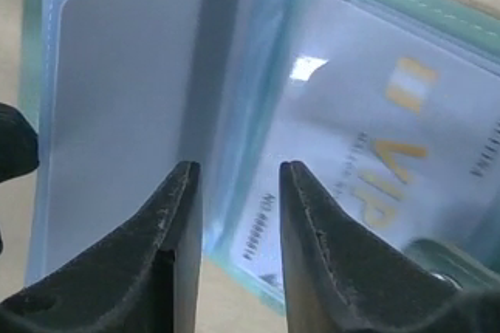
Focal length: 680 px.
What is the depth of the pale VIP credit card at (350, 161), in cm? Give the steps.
Physical size ≈ 5.8 cm
Edge pixels: (271, 126), (482, 221)
Size in pixels = √((482 − 271)² + (221 − 126)²) = 231 px
Depth = focal length × physical size / size in pixels = 680 × 5.8 / 231 = 17.1 cm
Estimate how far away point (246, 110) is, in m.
0.18
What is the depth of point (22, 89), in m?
0.23
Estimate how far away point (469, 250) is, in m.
0.16
